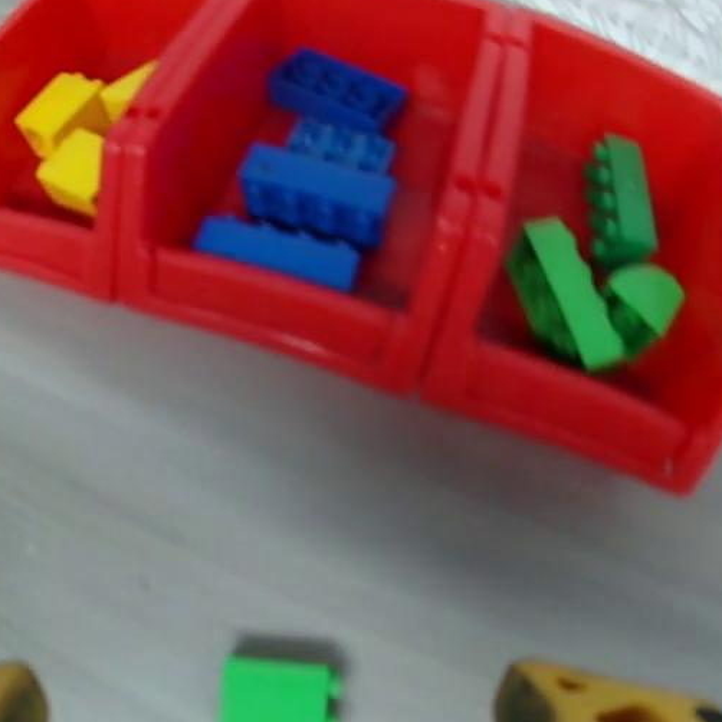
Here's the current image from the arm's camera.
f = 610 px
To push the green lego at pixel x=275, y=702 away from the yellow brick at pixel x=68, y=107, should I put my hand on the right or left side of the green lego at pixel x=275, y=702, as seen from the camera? Left
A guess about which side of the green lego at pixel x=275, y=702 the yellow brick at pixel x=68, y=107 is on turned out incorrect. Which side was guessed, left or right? Right
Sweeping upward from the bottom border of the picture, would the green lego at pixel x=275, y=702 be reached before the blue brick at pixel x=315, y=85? Yes
